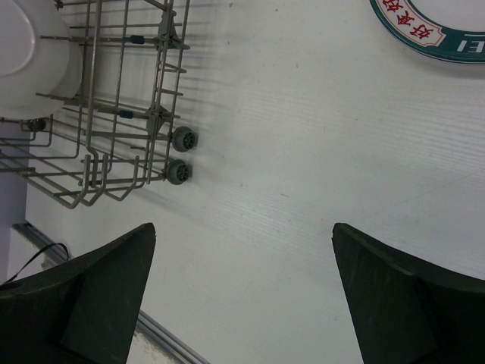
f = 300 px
The distance separating the top plate at (443, 29) from the fingertips is 235 mm.
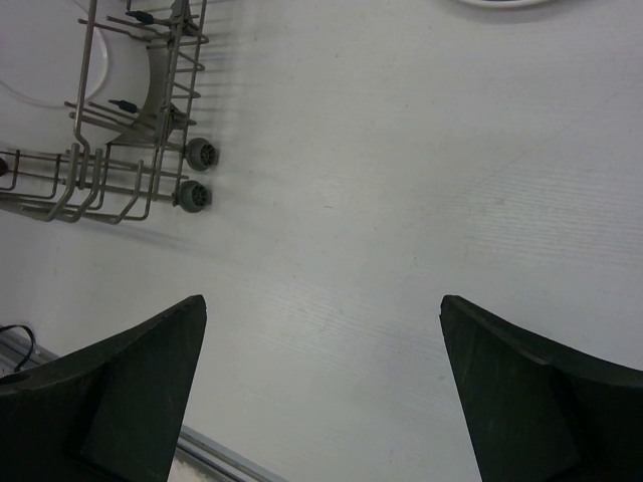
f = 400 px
The distance separating the white plate at (41, 30) from the fingertips is 435 mm.
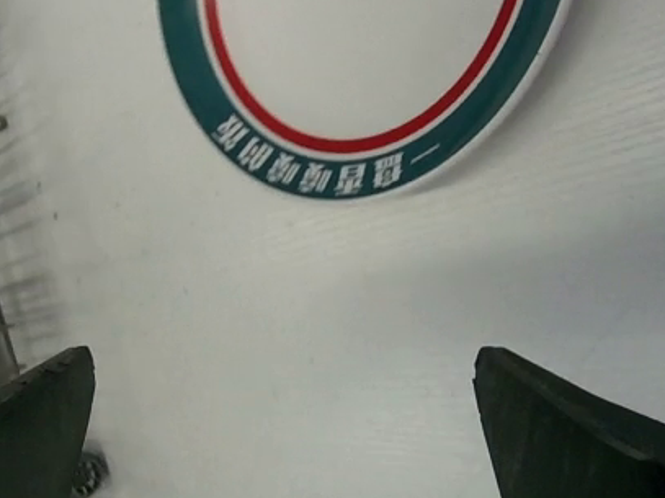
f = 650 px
The distance separating the plate at (358, 18) from the fingertips is 180 mm.
